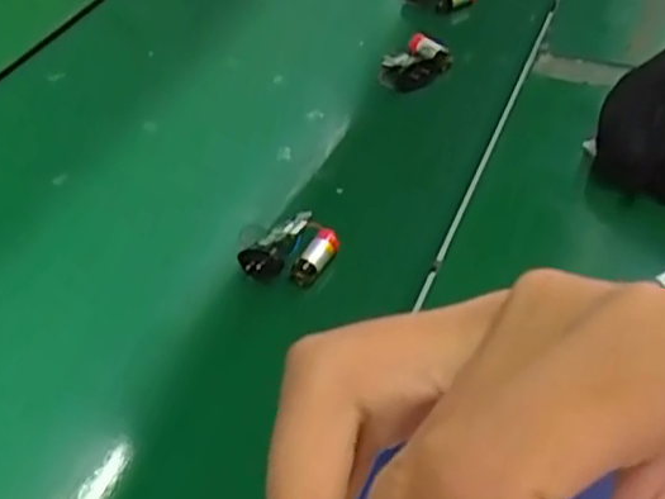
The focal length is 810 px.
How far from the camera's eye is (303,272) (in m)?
0.483

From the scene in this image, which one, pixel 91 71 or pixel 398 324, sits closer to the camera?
pixel 398 324

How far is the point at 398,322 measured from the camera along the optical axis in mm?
167

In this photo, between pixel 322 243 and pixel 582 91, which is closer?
pixel 322 243

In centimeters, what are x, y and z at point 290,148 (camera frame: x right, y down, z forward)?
(-3.0, -7.1, 57.6)

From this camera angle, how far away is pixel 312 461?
0.149 metres

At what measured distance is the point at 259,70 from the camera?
0.677 m

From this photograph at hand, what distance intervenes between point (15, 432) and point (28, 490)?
0.032m

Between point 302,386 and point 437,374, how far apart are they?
0.027 m

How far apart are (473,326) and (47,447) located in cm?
34.2

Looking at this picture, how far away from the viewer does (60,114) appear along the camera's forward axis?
62.7cm

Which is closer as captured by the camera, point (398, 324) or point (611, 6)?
point (398, 324)

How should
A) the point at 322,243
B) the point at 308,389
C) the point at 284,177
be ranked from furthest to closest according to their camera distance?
the point at 284,177 → the point at 322,243 → the point at 308,389

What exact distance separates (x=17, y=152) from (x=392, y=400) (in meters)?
0.510

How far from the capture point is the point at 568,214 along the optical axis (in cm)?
57.7

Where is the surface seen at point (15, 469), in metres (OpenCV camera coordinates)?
(-0.171, 0.119, 0.431)

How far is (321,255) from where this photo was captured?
1.604 feet

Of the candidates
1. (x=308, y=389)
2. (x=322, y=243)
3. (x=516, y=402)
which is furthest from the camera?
(x=322, y=243)

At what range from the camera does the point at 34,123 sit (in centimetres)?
61.1

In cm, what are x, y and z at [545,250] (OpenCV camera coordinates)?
(15.5, 0.0, 60.2)

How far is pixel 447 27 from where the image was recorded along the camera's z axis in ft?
2.399

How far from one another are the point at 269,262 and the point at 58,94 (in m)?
0.281
